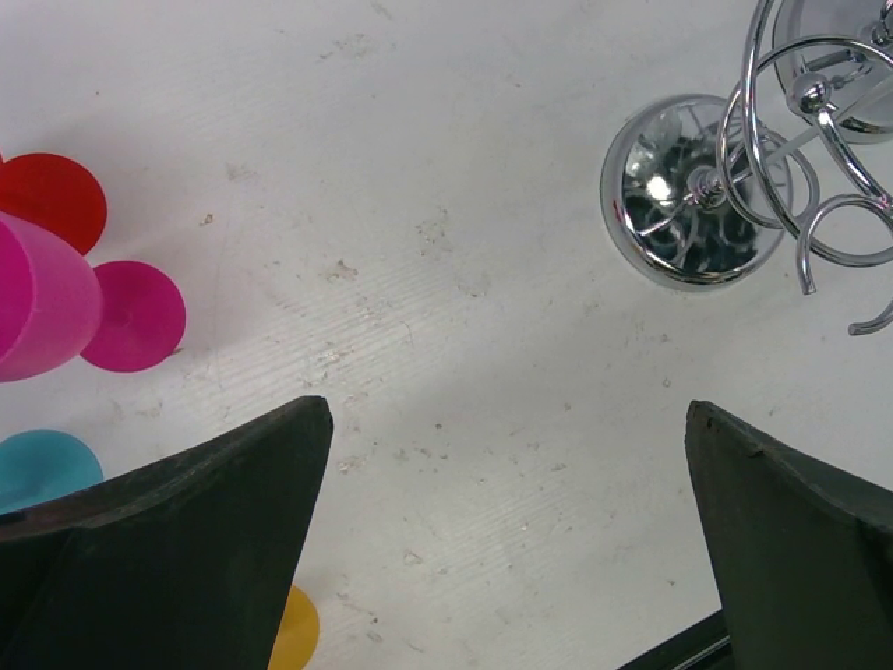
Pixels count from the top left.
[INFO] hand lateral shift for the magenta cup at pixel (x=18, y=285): 203 mm left
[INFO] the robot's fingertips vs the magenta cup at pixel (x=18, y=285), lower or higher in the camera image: lower
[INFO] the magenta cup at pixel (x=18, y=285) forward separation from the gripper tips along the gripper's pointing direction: 88 mm
